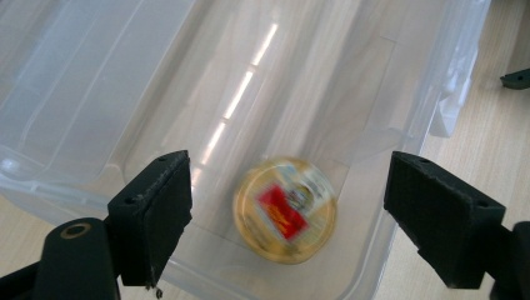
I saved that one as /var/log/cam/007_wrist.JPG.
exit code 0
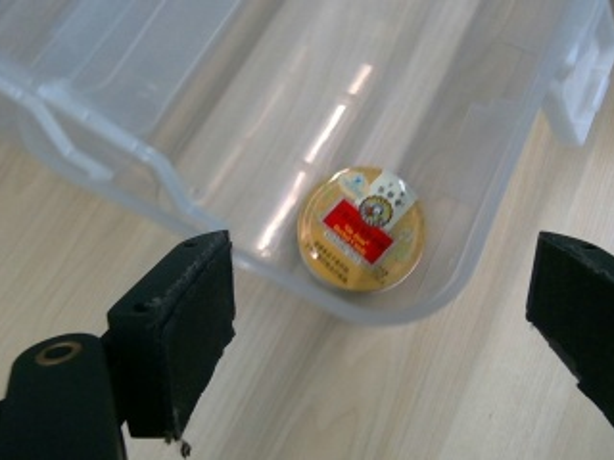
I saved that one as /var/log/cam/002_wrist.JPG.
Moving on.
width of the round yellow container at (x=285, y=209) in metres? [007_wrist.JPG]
Roughly 0.071 m.
